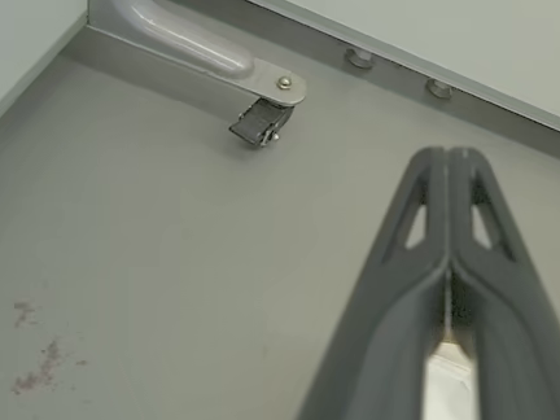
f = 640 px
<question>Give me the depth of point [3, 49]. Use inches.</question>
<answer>20 inches</answer>
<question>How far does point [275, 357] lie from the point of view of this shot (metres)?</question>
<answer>0.56 metres</answer>
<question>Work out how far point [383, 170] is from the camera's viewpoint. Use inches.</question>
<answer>28 inches</answer>
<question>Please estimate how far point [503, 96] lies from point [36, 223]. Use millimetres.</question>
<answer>502 millimetres</answer>
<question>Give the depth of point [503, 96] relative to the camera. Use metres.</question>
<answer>0.71 metres</answer>
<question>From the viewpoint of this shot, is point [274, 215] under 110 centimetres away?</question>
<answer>yes</answer>
